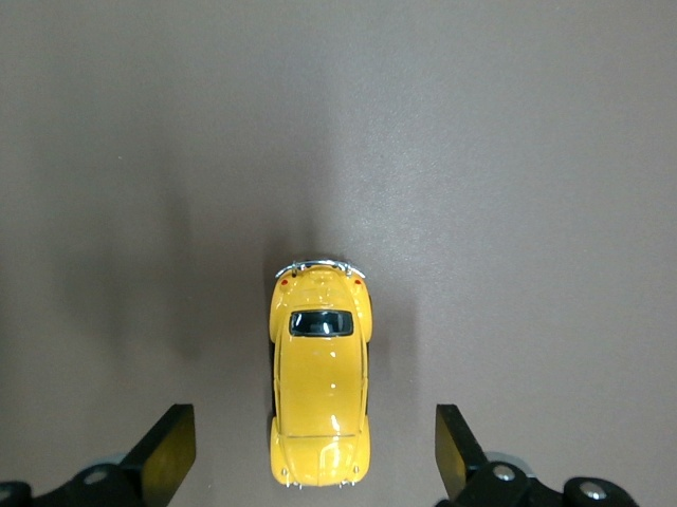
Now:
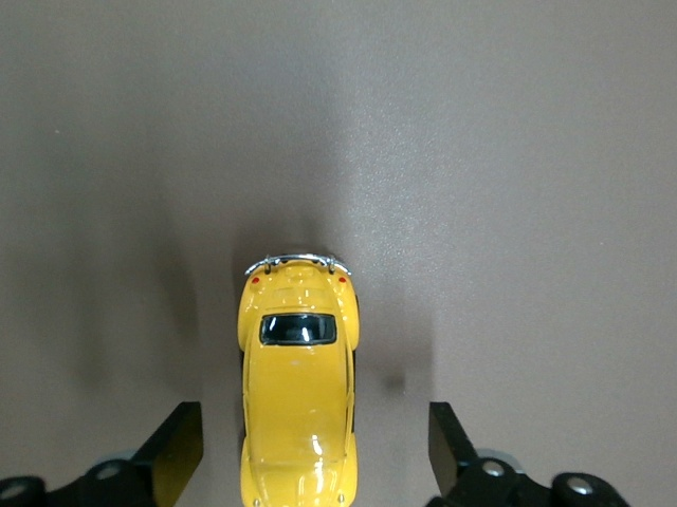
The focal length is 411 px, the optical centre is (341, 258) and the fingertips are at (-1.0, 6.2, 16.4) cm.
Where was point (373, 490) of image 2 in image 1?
[383, 466]
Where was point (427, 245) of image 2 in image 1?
[431, 252]
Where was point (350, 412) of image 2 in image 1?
[364, 396]
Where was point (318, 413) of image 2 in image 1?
[337, 395]
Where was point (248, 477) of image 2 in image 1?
[277, 450]
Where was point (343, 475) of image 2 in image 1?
[358, 450]
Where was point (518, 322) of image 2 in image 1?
[512, 320]
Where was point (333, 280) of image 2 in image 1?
[350, 282]
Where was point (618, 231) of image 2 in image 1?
[601, 239]
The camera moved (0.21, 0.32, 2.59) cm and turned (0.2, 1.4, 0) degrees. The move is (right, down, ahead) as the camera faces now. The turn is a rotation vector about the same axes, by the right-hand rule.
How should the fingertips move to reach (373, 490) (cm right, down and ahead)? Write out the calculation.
In image 1: (383, 466)
Lens distortion: small
With the camera's turn undone = (383, 466) rotated by (-0.2, -1.4, 0) degrees = (373, 467)
Disparity in y = 467 - 490 = -23 px
Pixels from centre = 467 - 258 = 209 px
Depth = (focal length * move down - pixels from centre * move ahead) / disparity = (411 * 0.32 - 209 * 2.59) / (-23) = (131.52 - 541.31) / (-23) = -409.79 / (-23) = 17.8 cm
Right of the camera ≈ 1.4 cm
Down from the camera ≈ 10.2 cm
From the fingertips = (right, down, depth) - fingertips = (1.4, 10.2, 17.8) - (-1.0, 6.2, 16.4) = (2.4, 4.0, 1.4) cm
Is that point where the fingertips would close? no
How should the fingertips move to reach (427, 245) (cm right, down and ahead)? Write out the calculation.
In image 1: (431, 252)
Lens distortion: small
With the camera's turn undone = (431, 252) rotated by (-0.2, -1.4, 0) degrees = (421, 253)
Disparity in y = 253 - 245 = 8 px, too small to triangulate
Depth by eye ≈ 17.1 cm
Right of the camera = (x - centre x) * depth / focal length = (427 - 341) * 17.1 / 411 = 3.6 cm
Down from the camera = (y - centre y) * depth / focal length = (245 - 258) * 17.1 / 411 = -0.5 cm
From the fingertips = (right, down, depth) - fingertips = (3.6, -0.5, 17.1) - (-1.0, 6.2, 16.4) = (4.6, -6.7, 0.7) cm
Is that point where the fingertips would close? no
